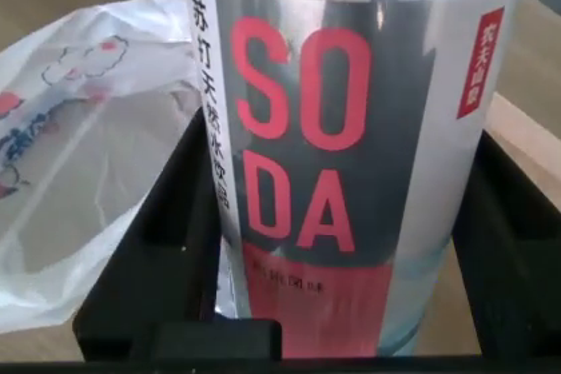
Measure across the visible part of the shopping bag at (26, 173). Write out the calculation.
Actual size ≈ 24.1 cm
Edge pixels: (6, 49), (51, 325)
Size in pixels = √((51 − 6)² + (325 − 49)²) = 280 px
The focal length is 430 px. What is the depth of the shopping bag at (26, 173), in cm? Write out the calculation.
Distance from the camera = focal length × actual size ÷ size in pixels = 430 × 24.1 ÷ 280 = 37.0 cm
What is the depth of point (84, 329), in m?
0.069
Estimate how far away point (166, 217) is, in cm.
9.4
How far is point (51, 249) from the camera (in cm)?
37.8
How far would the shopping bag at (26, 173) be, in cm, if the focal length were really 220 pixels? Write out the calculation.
Distance from the camera = focal length × actual size ÷ size in pixels = 220 × 24.1 ÷ 280 = 18.9 cm
